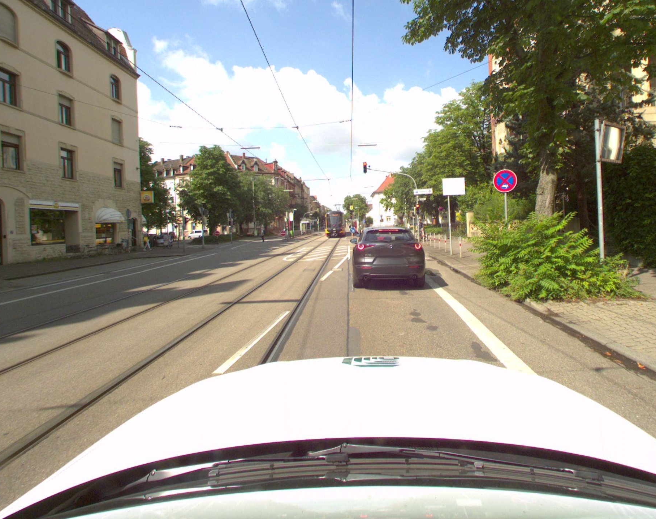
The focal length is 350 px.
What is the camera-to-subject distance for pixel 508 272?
7.59m

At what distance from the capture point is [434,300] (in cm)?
702

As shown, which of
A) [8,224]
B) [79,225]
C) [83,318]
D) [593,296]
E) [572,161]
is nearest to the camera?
[593,296]

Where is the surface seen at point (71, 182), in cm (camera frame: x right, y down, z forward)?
(-1669, -515, 2479)

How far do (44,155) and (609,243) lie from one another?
1168 inches

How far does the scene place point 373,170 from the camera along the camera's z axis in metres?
27.3

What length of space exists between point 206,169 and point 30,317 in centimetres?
4404

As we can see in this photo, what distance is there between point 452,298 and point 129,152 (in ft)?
105

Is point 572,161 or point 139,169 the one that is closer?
point 572,161

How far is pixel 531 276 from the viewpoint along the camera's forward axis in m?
6.62

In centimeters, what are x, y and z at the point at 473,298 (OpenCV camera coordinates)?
(310, 80, 719)

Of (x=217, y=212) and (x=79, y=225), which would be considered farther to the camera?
(x=217, y=212)

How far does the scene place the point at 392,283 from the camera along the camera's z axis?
8.70m

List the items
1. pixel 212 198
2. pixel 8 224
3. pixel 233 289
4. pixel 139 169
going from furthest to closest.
pixel 212 198 → pixel 139 169 → pixel 8 224 → pixel 233 289

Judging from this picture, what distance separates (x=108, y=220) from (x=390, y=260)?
1014 inches

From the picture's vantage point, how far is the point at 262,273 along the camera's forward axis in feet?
41.0

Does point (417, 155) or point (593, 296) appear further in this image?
point (417, 155)

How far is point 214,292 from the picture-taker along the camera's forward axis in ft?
30.2

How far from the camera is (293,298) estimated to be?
7.62 meters

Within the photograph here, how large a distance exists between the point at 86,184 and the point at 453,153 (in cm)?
2935

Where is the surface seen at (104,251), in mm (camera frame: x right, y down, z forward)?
(-16217, -739, 27994)

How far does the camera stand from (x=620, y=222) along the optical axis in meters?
8.61

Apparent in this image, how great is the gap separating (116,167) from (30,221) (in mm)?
9051
